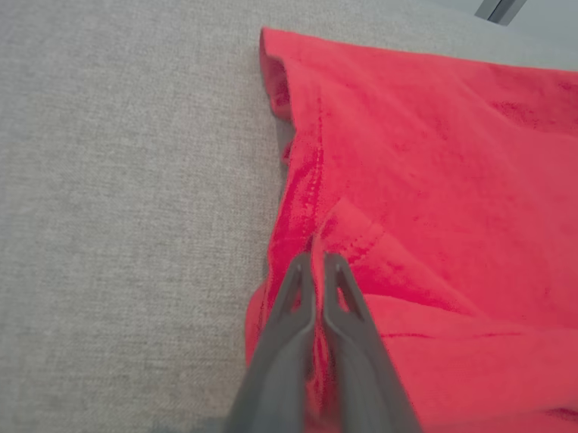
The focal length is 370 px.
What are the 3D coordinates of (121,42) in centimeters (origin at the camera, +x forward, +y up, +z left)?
(18.9, 8.3, 8.0)

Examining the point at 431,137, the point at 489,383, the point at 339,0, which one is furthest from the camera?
the point at 339,0

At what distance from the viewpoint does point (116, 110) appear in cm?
16.5

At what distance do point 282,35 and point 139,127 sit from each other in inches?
3.29

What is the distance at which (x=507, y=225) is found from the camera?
0.540 ft

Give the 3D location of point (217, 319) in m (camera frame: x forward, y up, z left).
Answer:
(0.127, -0.035, 0.024)

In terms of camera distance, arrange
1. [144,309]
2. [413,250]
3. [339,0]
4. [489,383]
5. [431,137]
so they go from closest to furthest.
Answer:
[489,383] < [144,309] < [413,250] < [431,137] < [339,0]

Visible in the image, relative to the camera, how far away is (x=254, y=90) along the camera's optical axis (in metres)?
0.188

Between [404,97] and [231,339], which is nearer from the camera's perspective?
[231,339]

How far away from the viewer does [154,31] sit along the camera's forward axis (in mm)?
199

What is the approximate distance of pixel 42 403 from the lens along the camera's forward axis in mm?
107

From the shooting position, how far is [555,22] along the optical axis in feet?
1.938

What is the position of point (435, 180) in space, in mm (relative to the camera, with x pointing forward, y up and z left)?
(169, 17, -68)

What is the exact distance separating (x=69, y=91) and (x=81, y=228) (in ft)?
0.221

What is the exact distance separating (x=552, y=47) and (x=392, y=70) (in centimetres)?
23.8

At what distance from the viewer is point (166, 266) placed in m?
0.133

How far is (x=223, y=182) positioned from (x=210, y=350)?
66 millimetres

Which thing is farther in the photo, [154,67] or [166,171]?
[154,67]

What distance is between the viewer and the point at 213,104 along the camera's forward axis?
0.177 metres

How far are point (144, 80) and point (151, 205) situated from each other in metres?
0.068

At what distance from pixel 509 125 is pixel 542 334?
0.128m

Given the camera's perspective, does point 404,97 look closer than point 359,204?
No

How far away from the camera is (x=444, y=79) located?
0.196 metres
